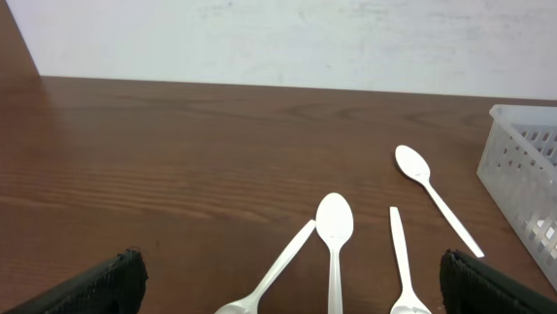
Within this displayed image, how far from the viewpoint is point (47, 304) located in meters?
0.06

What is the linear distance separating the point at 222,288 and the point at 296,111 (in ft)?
1.09

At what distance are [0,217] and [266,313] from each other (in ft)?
0.99

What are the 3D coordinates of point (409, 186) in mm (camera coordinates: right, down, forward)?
(157, 35, 373)

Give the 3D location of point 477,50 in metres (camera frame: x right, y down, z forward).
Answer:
(0.342, -0.183, 0.524)

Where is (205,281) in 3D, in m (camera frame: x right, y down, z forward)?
(-0.063, 0.107, 0.273)

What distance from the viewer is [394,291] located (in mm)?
262

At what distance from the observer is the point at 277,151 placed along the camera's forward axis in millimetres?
435

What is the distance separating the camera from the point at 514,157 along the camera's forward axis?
30.5cm

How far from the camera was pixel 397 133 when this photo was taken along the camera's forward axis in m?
0.47

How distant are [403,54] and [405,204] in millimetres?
314

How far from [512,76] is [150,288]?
2.112ft

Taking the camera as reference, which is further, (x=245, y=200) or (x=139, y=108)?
(x=139, y=108)

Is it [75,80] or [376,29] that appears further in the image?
[75,80]

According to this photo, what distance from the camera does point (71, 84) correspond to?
0.63 metres

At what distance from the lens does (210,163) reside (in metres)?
0.41

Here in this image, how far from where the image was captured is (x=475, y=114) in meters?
0.52

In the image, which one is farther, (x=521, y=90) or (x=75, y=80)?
(x=75, y=80)

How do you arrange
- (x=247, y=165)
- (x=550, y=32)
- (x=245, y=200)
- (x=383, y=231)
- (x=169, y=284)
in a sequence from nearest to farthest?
(x=169, y=284)
(x=383, y=231)
(x=245, y=200)
(x=247, y=165)
(x=550, y=32)

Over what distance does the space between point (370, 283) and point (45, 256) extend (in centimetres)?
29.7

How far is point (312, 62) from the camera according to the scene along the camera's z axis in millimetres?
572

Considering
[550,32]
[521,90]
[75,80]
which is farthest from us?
[75,80]

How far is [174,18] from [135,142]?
0.808 ft
